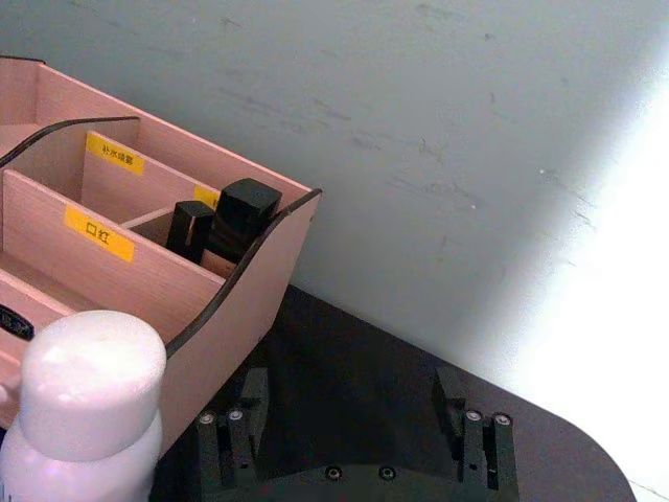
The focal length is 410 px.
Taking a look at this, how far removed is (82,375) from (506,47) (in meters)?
0.361

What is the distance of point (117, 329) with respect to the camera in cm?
11.8

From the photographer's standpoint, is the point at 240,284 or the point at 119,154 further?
the point at 119,154

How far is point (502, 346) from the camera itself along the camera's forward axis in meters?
0.413

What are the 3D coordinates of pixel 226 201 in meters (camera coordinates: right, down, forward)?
(-0.059, -0.028, 0.232)

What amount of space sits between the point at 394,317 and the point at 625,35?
30.7cm

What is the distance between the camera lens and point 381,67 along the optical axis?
36.0 cm

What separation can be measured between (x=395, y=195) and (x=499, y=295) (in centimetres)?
14.0

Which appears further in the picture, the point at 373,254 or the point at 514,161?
the point at 373,254

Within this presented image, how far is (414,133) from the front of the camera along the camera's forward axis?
0.370 meters

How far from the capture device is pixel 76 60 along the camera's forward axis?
44.3 centimetres

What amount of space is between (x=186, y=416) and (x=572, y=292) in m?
0.341

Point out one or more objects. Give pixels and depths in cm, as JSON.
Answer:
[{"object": "bottle cap", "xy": [93, 371], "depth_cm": 10.4}]

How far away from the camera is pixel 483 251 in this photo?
38.8cm

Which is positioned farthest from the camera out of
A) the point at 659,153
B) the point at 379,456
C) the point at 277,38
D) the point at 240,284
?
the point at 277,38

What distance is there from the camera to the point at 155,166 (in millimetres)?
286

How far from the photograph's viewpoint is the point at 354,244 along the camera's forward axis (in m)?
0.423

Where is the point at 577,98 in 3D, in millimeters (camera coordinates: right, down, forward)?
(197, -122, 326)
